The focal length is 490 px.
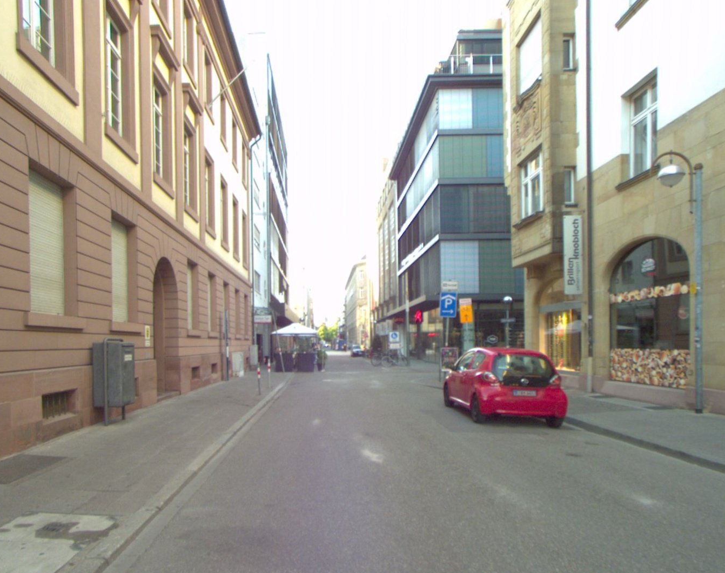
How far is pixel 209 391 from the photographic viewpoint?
15384 mm

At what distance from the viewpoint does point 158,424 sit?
9001 mm

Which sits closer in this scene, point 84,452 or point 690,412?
point 84,452

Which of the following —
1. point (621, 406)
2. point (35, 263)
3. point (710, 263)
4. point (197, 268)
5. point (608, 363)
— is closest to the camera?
point (35, 263)

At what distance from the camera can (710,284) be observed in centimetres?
988

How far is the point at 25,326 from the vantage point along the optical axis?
20.4ft

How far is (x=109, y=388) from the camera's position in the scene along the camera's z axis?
7.93 m

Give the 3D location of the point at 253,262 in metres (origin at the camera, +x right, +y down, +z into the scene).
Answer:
(-6.39, -1.30, 28.00)

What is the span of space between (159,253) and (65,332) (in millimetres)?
5103

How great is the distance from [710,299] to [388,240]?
158ft

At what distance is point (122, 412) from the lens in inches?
319

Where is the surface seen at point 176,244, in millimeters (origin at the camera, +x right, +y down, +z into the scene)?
(-5294, -1140, 13603)

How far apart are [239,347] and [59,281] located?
1550 cm

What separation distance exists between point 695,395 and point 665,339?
328 centimetres

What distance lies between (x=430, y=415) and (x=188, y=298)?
8767 mm

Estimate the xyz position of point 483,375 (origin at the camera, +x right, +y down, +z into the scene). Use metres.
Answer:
(2.17, 1.68, 9.24)

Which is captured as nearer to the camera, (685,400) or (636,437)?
(636,437)

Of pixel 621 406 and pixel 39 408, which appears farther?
pixel 621 406

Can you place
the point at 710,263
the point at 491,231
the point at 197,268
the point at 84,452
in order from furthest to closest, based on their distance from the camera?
the point at 491,231
the point at 197,268
the point at 710,263
the point at 84,452

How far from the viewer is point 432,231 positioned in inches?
1283

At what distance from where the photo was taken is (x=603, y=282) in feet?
44.1

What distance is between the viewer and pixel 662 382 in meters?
11.4

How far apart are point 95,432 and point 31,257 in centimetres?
312
